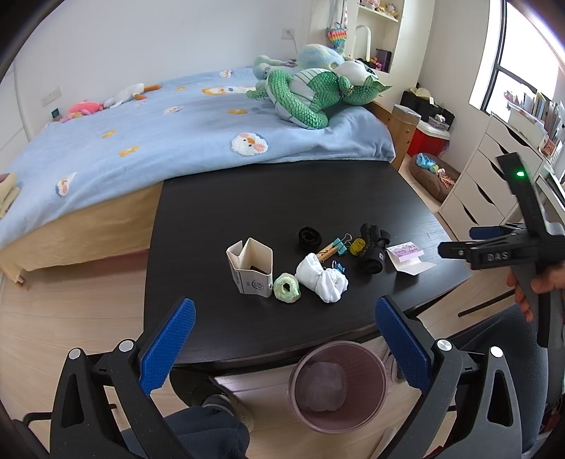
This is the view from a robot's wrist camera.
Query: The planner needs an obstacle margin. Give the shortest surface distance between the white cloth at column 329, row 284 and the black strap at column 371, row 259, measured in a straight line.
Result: 46mm
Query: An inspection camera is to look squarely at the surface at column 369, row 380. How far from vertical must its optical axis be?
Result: 86 deg
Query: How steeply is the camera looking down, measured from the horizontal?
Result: 49 deg
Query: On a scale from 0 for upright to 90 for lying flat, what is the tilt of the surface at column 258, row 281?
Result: 1 deg
